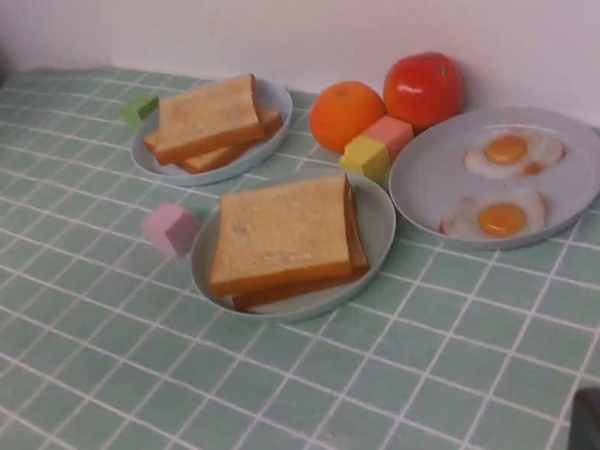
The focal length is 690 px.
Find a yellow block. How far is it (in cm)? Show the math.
Position in the image: (365, 160)
Endpoints: (345, 148), (390, 167)
Size in the image = sqrt((390 - 345)^2 + (167 - 148)^2) = 49 px
True size ≈ 4.6 cm
Distance from the camera = focal length * true size / size in the image = 690 * 4.6 / 49 = 64.8 cm
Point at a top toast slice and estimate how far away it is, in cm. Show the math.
Position in the image: (207, 116)
Endpoints: (153, 133), (256, 105)
Size in the image = sqrt((256 - 153)^2 + (133 - 105)^2) = 107 px
True size ≈ 11.4 cm
Distance from the camera = focal length * true size / size in the image = 690 * 11.4 / 107 = 73.5 cm
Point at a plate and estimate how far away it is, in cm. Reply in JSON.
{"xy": [432, 180], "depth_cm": 63.5}
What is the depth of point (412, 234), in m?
0.598
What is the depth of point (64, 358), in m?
0.589
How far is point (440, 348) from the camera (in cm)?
50.4
